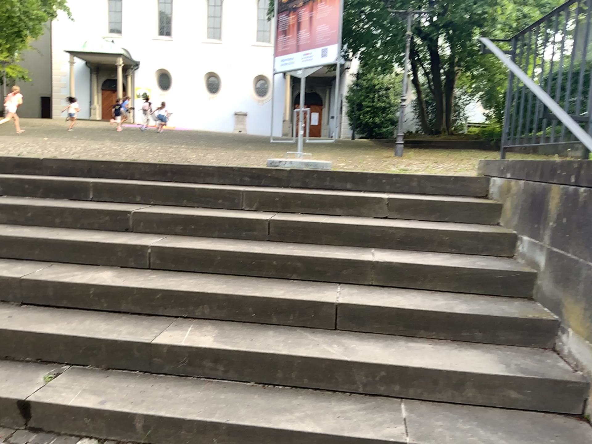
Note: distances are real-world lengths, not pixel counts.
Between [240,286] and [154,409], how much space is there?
0.87 metres

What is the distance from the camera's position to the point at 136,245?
291 cm

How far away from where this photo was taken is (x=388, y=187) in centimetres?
347

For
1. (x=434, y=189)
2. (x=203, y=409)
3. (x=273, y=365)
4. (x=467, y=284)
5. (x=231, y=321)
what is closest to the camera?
(x=203, y=409)

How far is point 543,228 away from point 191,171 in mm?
2484

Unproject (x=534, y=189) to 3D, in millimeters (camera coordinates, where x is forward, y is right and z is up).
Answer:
(2795, 1376, 185)

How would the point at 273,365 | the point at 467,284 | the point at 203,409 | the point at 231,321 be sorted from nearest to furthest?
1. the point at 203,409
2. the point at 273,365
3. the point at 231,321
4. the point at 467,284

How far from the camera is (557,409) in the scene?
6.57 ft

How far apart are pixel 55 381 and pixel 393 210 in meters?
2.21

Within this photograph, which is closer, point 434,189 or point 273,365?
point 273,365

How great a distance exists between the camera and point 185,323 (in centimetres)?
239

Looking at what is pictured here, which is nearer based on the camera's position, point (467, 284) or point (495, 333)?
point (495, 333)

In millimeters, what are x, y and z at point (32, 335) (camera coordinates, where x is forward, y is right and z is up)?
(2363, -1239, -541)

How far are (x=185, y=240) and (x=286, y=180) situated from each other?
1020 mm

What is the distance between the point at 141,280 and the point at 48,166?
185cm

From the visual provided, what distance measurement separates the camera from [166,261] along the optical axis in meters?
2.88

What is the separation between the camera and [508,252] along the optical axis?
9.30 ft

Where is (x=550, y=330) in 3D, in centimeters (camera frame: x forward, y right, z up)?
(225, 118, -49)

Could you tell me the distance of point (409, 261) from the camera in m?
2.79

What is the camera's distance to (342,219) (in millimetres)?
3250

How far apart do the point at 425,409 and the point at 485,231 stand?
144 centimetres

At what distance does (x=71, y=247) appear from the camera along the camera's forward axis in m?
2.90

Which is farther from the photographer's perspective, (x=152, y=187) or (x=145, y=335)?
(x=152, y=187)
